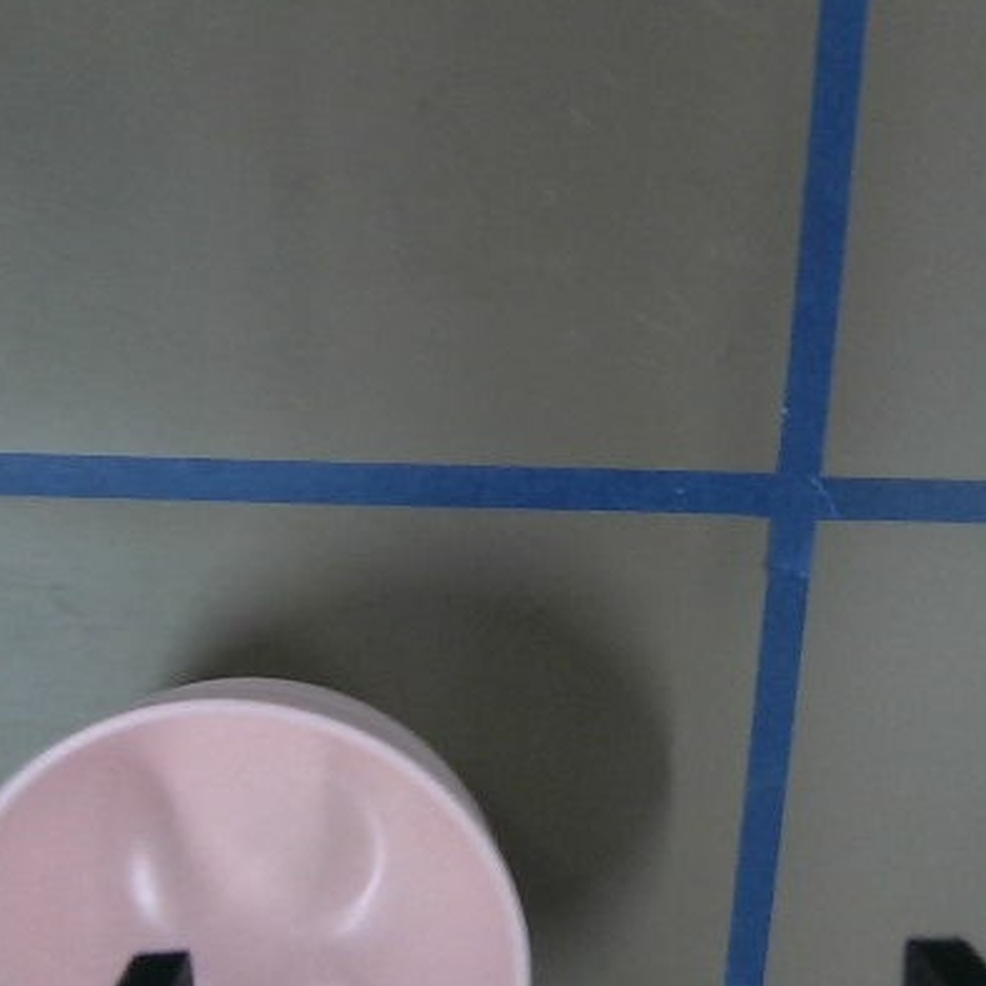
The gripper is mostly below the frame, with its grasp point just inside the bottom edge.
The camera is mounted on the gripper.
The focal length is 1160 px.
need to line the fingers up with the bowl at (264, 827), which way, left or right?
left

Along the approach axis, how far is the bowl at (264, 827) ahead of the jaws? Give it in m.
0.121

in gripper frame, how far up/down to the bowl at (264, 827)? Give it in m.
0.023 down

